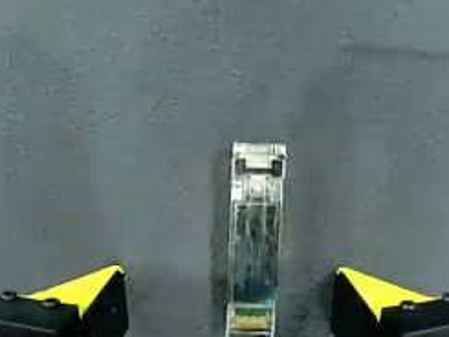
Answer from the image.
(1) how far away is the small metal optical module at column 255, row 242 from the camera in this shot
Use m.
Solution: 0.106 m
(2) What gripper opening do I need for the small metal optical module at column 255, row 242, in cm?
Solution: 1.4 cm
